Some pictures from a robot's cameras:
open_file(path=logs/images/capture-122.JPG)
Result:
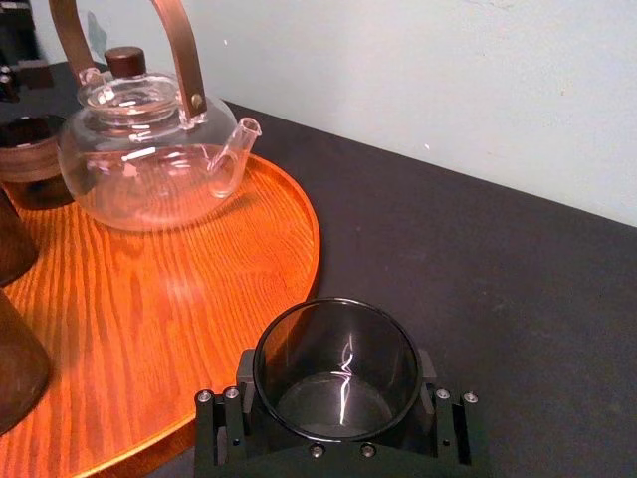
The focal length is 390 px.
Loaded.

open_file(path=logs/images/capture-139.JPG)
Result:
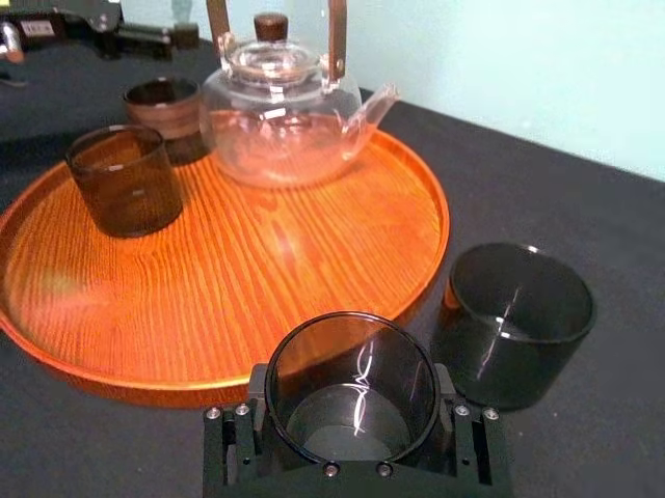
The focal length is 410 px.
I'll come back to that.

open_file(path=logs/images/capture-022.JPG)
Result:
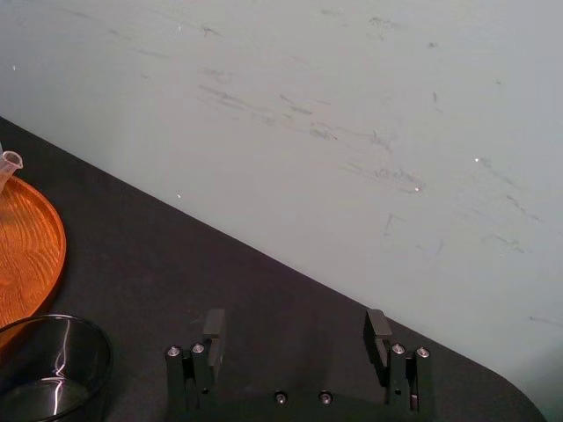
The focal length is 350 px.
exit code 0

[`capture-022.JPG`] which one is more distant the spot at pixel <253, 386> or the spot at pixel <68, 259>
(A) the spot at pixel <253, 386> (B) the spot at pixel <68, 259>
(B) the spot at pixel <68, 259>
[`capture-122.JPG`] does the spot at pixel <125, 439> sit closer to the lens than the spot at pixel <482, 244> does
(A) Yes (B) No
(A) Yes
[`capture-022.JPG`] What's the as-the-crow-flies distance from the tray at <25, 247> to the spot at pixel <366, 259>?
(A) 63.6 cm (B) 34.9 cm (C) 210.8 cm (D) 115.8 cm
(B) 34.9 cm
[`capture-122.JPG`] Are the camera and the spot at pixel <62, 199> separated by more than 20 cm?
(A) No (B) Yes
(B) Yes
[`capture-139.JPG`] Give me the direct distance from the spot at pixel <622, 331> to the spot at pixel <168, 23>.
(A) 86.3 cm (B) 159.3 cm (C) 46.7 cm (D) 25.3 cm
(A) 86.3 cm
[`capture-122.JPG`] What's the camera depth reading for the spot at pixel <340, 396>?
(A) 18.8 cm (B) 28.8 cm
(A) 18.8 cm
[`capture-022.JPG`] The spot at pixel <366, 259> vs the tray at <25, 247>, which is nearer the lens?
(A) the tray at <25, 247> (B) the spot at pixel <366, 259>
(A) the tray at <25, 247>
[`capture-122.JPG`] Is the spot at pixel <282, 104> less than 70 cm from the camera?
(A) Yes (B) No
(A) Yes
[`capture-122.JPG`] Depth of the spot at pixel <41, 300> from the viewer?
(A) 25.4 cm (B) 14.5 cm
(A) 25.4 cm
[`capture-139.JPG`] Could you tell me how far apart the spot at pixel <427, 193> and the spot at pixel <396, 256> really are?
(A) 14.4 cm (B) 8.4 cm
(B) 8.4 cm
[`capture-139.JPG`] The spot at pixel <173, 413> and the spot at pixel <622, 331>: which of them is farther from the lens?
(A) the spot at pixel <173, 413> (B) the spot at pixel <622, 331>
(B) the spot at pixel <622, 331>
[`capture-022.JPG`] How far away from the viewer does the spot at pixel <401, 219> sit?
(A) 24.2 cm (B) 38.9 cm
(B) 38.9 cm
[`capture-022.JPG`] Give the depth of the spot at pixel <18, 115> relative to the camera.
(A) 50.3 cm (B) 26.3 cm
(A) 50.3 cm
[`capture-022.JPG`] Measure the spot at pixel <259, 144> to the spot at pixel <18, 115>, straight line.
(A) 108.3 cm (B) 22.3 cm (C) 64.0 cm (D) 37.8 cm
(D) 37.8 cm
